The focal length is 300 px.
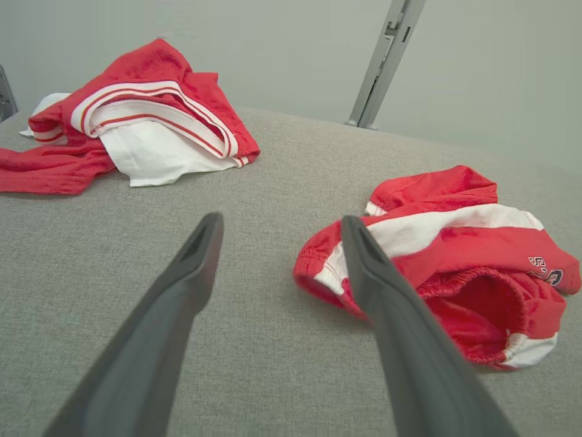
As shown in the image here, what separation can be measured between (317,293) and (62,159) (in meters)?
0.26

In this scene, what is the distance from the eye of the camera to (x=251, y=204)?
0.29 meters

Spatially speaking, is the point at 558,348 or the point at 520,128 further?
the point at 520,128

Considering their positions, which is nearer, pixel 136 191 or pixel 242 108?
pixel 136 191

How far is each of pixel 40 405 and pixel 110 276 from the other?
3.38 inches

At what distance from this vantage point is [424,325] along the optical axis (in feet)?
0.22

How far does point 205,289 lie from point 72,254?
0.20 m

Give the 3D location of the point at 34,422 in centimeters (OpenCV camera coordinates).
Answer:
(-14.4, 11.6, 15.3)

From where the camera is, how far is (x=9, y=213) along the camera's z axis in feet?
0.75

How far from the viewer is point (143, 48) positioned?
0.30 m

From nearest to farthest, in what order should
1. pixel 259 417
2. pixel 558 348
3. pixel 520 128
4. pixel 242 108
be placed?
pixel 259 417 → pixel 558 348 → pixel 242 108 → pixel 520 128

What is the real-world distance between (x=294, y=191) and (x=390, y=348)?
0.26m

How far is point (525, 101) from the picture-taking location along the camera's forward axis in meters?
0.84

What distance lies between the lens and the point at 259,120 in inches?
17.39

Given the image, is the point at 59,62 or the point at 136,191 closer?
the point at 136,191

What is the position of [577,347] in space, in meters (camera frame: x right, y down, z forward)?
(0.260, 0.117, 0.272)

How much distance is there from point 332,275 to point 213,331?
0.09 metres

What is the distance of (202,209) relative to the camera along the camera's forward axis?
10.83 inches

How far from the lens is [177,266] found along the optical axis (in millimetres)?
79

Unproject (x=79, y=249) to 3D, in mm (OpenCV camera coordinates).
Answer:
(-166, 24, 222)

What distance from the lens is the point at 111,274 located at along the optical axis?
0.21m

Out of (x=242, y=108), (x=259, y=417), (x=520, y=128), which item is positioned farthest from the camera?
(x=520, y=128)

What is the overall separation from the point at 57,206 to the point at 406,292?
0.949 feet
